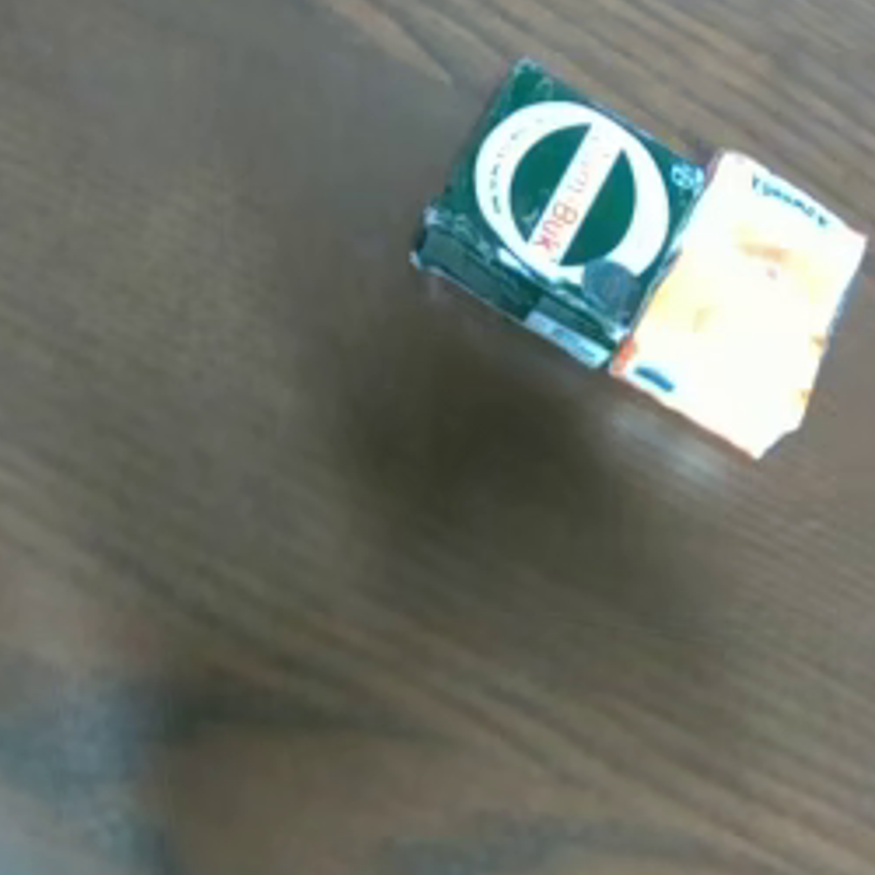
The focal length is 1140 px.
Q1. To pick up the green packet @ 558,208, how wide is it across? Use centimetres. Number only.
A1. 6.2

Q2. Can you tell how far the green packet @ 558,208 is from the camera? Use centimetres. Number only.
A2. 30.6

